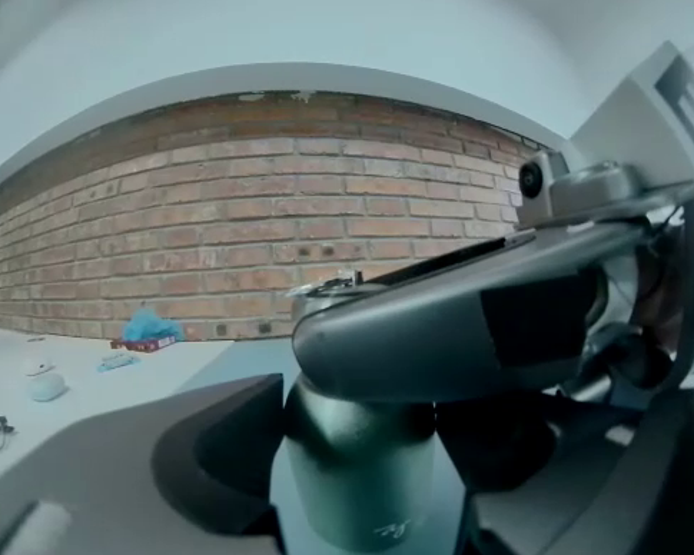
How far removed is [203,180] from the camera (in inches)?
18.68

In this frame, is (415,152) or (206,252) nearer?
(206,252)

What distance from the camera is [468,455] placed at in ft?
0.256

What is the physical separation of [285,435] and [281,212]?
488mm

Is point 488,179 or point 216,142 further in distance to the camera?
point 488,179

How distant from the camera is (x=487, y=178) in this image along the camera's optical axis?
0.602m

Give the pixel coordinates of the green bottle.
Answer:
(361, 517)

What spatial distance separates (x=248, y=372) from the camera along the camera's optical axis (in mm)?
320

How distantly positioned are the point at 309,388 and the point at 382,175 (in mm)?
570

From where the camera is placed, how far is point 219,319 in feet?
1.573

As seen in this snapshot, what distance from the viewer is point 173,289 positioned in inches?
18.14

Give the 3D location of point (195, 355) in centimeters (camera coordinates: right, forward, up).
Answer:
(-31.0, 38.0, -15.8)

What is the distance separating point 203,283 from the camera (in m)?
0.475

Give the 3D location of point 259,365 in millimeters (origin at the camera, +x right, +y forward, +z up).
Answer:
(-152, 348, -152)

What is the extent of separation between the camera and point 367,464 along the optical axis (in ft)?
0.280

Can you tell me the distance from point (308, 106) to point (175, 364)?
699 millimetres

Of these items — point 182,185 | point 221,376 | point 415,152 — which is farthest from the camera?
point 415,152

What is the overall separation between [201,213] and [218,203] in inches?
1.99
